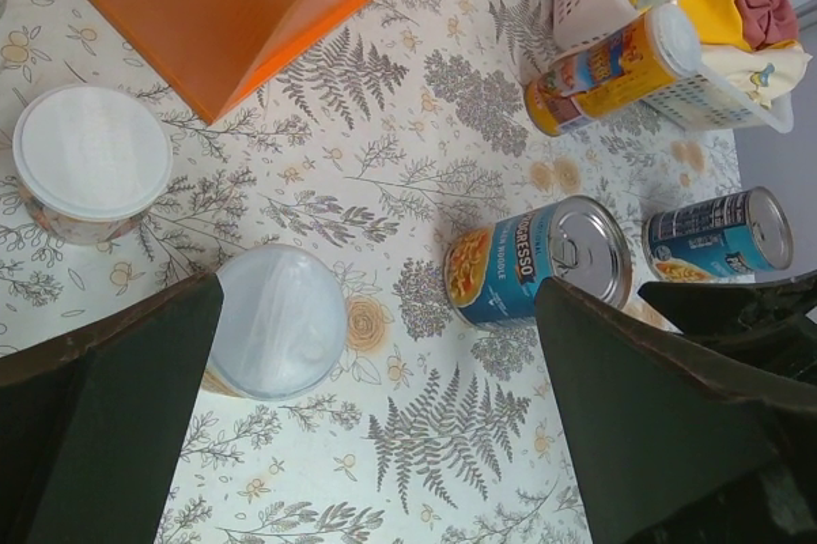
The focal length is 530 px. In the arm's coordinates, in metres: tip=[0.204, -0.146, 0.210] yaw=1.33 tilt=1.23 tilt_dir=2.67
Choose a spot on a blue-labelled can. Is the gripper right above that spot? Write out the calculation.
Blue-labelled can: pixel (498, 264)
Spot straight below the gripper: (240, 327)
Offset right in the picture ≈ 0.186 m
Offset up in the picture ≈ 0.054 m
Picture right, in the arm's axes = (cos(yaw), sin(yaw)) = (cos(1.33), sin(1.33)) = (0.238, 0.971)
Picture up, in the arm's axes = (-sin(yaw), cos(yaw)) = (-0.971, 0.238)
Move = offset right · picture right + offset up · picture up = 0.186 · (0.238, 0.971) + 0.054 · (-0.971, 0.238) = (-0.008, 0.193) m
New position = tip + move = (0.204, -0.146) + (-0.008, 0.193) = (0.196, 0.047) m
Length of the move = √((-0.008)² + 0.193²) = 0.193 m
Lined up (within 0.02 m)? 0.193 ≥ 0.02, so no
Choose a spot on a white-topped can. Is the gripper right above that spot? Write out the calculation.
White-topped can: pixel (93, 157)
Spot straight below the gripper: (240, 327)
Offset right in the picture ≈ -0.071 m
Offset up in the picture ≈ 0.073 m
Picture right, in the arm's axes = (cos(yaw), sin(yaw)) = (cos(1.33), sin(1.33)) = (0.238, 0.971)
Picture up, in the arm's axes = (-sin(yaw), cos(yaw)) = (-0.971, 0.238)
Move = offset right · picture right + offset up · picture up = -0.071 · (0.238, 0.971) + 0.073 · (-0.971, 0.238) = (-0.088, -0.052) m
New position = tip + move = (0.204, -0.146) + (-0.088, -0.052) = (0.116, -0.198) m
Length of the move = √((-0.088)² + (-0.052)²) = 0.102 m
Lined up (within 0.02 m)? 0.102 ≥ 0.02, so no
